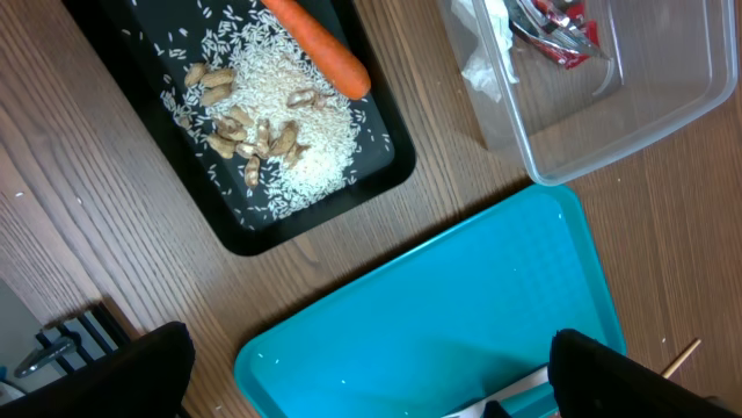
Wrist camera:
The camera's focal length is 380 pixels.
how to center the jaws on the carrot at (339, 64)? left or right, up or down, how much
(Unit: millimeters) A rough figure will do. Don't use digits.
Left: twenty-eight millimetres and up: forty-four millimetres
how to center the jaws on the black tray at (124, 27)? left or right, up or down, how much
(Unit: millimeters) A rough figure will do. Don't use digits.
Left: one hundred ninety-six millimetres and up: seventy-two millimetres
How far should the hand move laterally to line up with the teal tray at (434, 331), in millimeters? A rough figure will do. Don't use digits.
Right: seventy millimetres
Distance from the jaw tips to the carrot at (339, 64) along the approach axis, in millimeters? A rough figure will do. Don't use digits.
Two hundred sixty millimetres
How far forward of the tool tip is the teal tray at (434, 331), along the tool axis, in millimeters? A rough figure will do. Don't use digits.
Two hundred fifty-five millimetres
